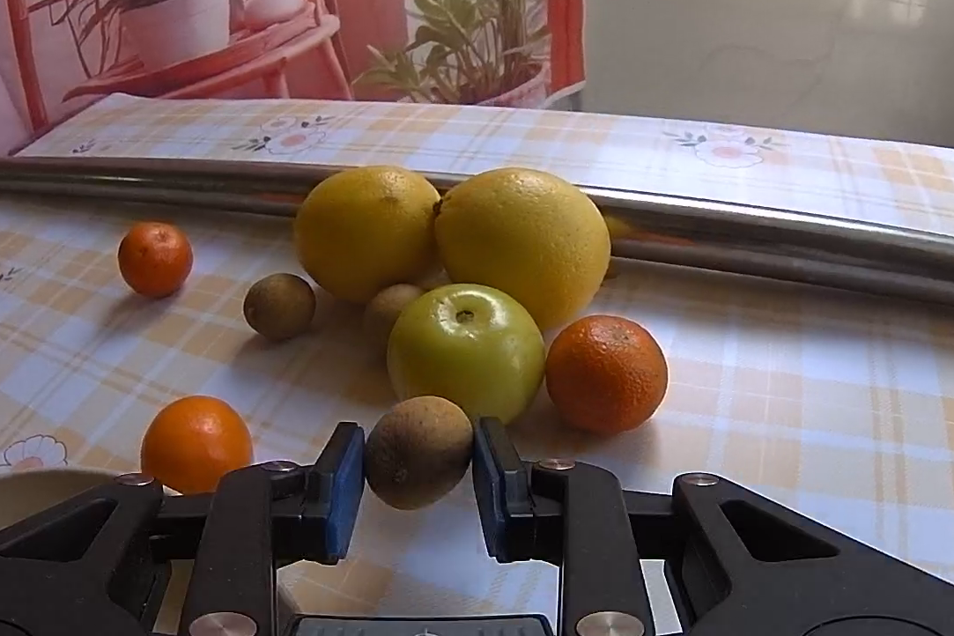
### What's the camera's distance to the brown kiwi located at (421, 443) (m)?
0.126 m.

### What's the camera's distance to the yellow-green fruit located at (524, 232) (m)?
0.212 m.

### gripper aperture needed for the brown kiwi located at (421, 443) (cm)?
2.5 cm.

